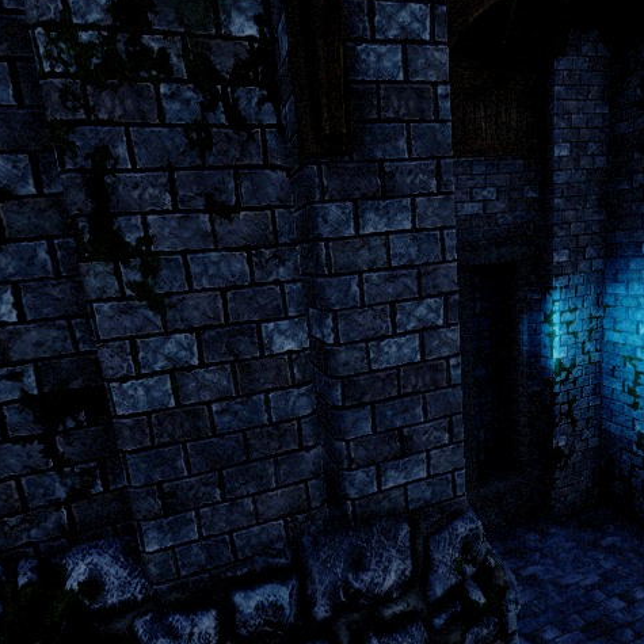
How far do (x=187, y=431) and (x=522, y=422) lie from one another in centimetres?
614

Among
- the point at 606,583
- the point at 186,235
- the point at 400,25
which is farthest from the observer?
the point at 606,583

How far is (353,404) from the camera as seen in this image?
7.91 ft

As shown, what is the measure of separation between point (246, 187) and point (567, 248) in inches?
231

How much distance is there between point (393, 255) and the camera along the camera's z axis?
237 centimetres

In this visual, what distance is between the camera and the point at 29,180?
2.13 meters

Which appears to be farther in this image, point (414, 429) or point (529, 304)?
point (529, 304)

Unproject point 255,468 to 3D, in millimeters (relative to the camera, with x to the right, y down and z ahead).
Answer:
(-350, 786, 2300)

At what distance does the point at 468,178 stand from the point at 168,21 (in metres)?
4.99

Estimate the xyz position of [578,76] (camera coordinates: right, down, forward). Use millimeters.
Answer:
(3583, -3406, 6032)

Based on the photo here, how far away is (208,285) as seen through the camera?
2.12m

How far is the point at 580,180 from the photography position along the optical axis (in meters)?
6.27

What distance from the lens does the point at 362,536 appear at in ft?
8.14

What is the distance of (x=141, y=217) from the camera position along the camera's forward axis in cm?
201

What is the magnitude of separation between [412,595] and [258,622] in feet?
2.92

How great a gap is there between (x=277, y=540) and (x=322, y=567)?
0.95ft

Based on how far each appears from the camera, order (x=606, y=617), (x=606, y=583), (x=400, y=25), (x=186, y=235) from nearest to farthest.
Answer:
(x=186, y=235), (x=400, y=25), (x=606, y=617), (x=606, y=583)

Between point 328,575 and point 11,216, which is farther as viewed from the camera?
point 328,575

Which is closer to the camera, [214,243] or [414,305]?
[214,243]

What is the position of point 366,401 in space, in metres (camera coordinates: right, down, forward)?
(0.26, 0.46, 2.43)

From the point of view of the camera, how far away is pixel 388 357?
2.43 metres

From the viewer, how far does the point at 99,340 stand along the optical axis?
204 centimetres

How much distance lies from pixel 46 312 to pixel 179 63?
1330 millimetres
